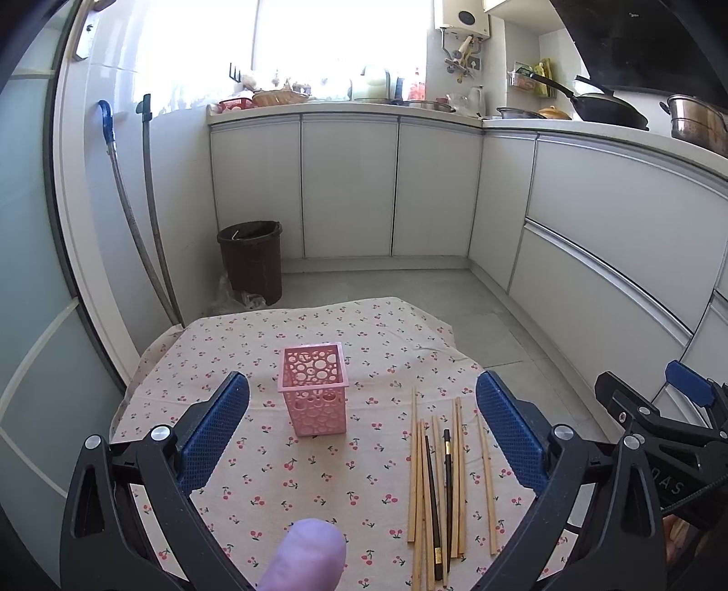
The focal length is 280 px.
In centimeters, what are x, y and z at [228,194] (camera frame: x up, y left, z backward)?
(44.1, 58.4, -105.5)

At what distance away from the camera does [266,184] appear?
3.482 ft

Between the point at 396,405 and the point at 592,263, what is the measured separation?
2.175 ft

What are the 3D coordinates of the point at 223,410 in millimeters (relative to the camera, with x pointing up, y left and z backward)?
(-40, 49, -84)

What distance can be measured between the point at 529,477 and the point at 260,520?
29.8cm

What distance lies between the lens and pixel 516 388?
28.27 inches

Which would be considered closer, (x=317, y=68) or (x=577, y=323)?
(x=577, y=323)

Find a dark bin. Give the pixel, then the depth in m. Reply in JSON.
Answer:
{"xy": [253, 262], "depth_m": 0.943}

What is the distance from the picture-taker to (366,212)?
3.893ft

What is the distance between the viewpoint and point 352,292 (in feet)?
3.92

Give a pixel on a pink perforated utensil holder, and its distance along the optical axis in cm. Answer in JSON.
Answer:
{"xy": [314, 391], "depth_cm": 28.9}

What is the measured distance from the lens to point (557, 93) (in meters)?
0.96

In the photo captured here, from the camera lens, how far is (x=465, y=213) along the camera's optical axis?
48.61 inches

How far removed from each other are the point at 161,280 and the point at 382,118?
100.9cm

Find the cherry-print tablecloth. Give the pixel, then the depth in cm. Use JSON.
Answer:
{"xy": [319, 473], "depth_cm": 28.4}

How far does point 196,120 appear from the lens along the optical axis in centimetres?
76.5

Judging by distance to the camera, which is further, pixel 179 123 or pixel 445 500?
pixel 179 123

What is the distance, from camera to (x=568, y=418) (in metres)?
0.59

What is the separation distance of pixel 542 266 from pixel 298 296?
94.3 cm

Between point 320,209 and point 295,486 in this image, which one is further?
point 320,209
